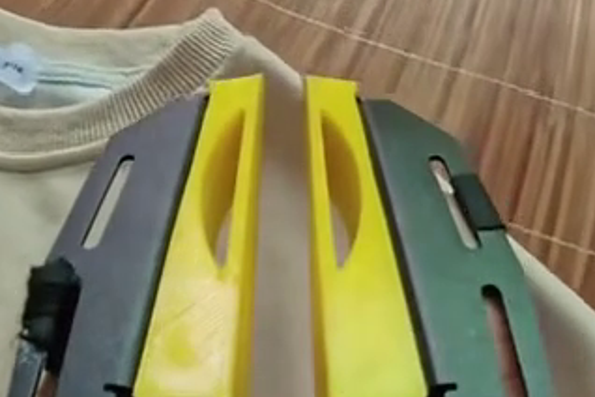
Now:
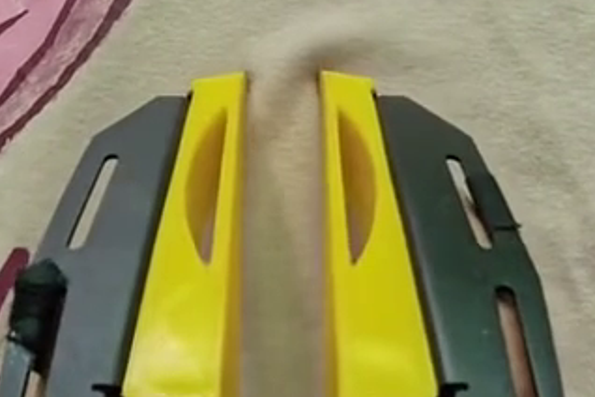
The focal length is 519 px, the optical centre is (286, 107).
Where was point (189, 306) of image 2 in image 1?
moved
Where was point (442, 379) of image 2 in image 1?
on the gripper
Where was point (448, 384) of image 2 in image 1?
on the gripper
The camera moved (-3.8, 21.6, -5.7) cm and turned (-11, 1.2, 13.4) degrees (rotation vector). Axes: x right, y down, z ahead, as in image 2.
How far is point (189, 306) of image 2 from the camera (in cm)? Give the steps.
In image 1: it moved, so can't triangulate
Depth by eye ≈ 7.1 cm
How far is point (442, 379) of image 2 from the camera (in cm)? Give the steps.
In image 1: it moves with the camera, so can't triangulate
Depth by eye ≈ 6.2 cm
